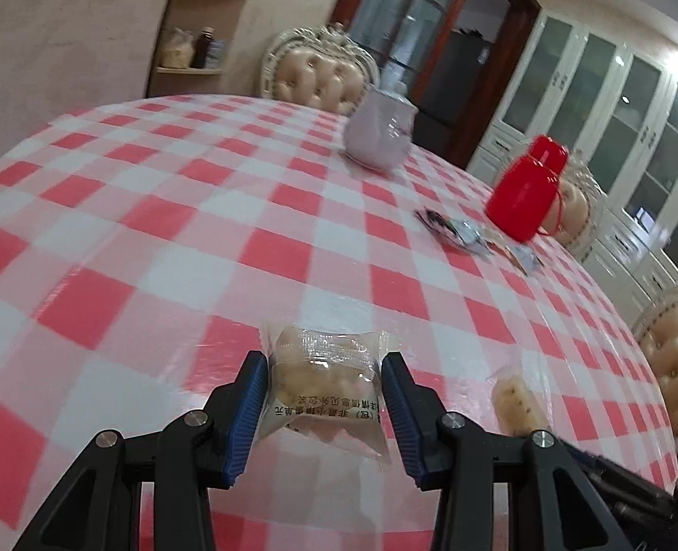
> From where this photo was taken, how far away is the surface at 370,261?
29.8 cm
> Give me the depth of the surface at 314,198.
36.0 cm
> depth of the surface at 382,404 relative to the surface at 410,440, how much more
4.5 cm
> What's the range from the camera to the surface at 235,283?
21.1 cm
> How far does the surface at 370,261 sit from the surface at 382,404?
18.7 cm
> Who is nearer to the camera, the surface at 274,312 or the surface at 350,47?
The surface at 274,312
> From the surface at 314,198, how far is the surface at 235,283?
18.3 cm
